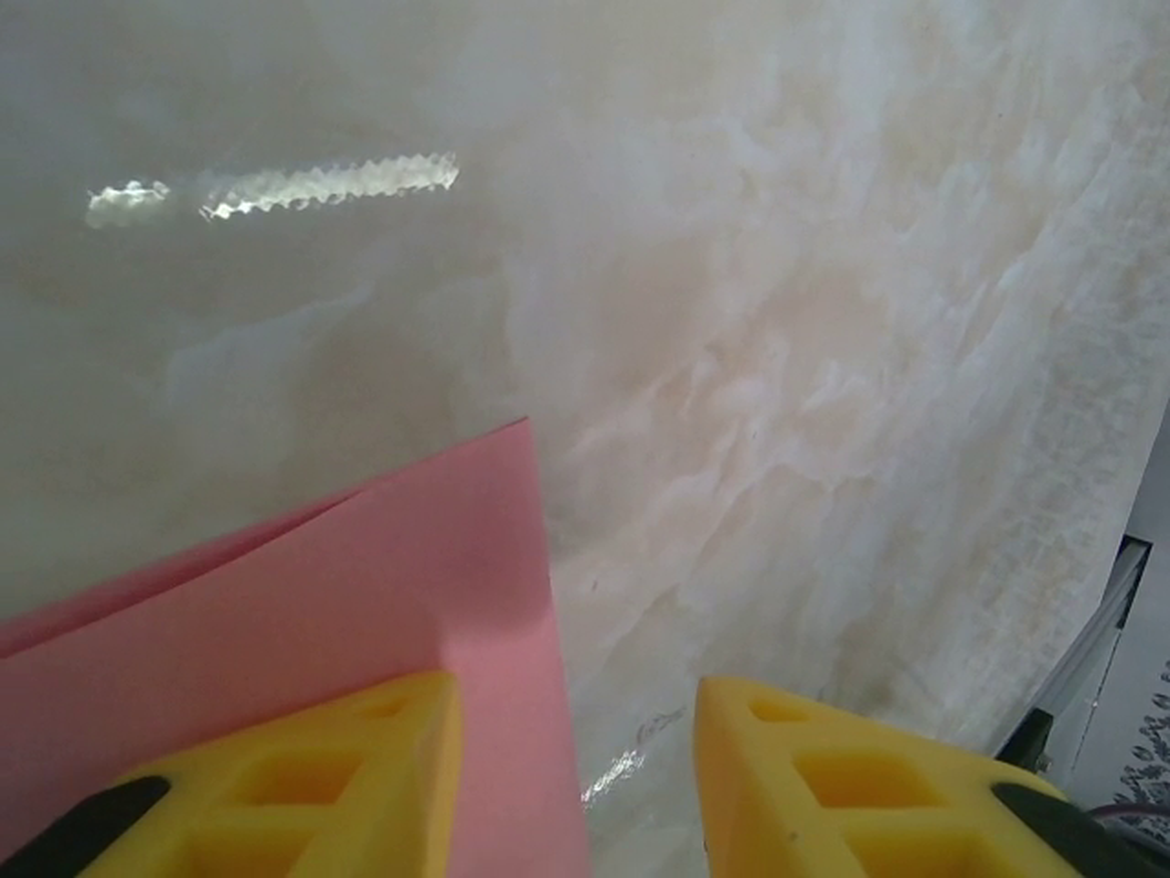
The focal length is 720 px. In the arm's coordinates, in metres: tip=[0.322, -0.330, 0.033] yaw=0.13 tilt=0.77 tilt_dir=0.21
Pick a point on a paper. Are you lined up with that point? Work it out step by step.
Paper: at (415, 571)
Spot straight below the gripper: (510, 656)
Gap right in the picture ≈ -0.014 m
Gap up in the picture ≈ 0.019 m
Picture right, in the arm's axes = (cos(yaw), sin(yaw)) = (cos(0.13), sin(0.13)) = (0.992, 0.130)
Picture up, in the arm's axes = (-sin(yaw), cos(yaw)) = (-0.130, 0.992)
Move = gap right * picture right + gap up * picture up = -0.014 * (0.992, 0.130) + 0.019 * (-0.130, 0.992) = (-0.016, 0.017) m
Target = tip + move = (0.322, -0.330) + (-0.016, 0.017) = (0.306, -0.313) m
Distance to move = sqrt((-0.016)^2 + 0.017^2) = 0.023 m
Lined up (within 0.02 m)? 0.023 >= 0.02, so no
